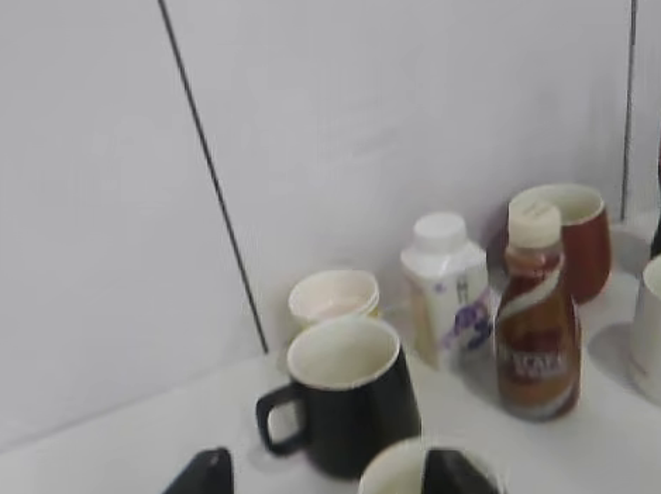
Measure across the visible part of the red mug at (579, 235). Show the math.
Real size ~ 10.3 cm
Opposite edges: (543, 186), (608, 275)
Size in the image = sqrt((608 - 543)**2 + (275 - 186)**2) = 110 px
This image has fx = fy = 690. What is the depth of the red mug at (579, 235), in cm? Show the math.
Distance = focal length * real size / size in the image = 690 * 10.3 / 110 = 64.6 cm
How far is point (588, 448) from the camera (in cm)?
48.0
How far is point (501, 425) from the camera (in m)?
0.51
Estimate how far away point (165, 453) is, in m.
0.56
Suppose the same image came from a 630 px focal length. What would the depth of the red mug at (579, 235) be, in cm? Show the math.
Distance = focal length * real size / size in the image = 630 * 10.3 / 110 = 59.0 cm
